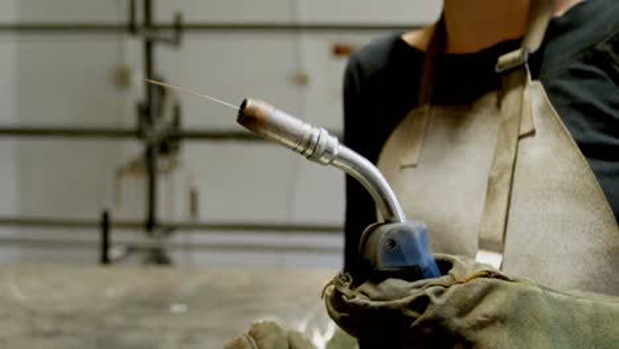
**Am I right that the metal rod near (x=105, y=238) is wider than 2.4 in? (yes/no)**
No

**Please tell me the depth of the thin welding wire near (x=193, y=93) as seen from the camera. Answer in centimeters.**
About 105 cm

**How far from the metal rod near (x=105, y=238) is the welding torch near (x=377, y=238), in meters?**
About 2.06 m

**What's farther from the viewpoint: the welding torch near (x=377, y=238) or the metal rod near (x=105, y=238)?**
The metal rod

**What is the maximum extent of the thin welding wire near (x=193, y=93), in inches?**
About 4 in

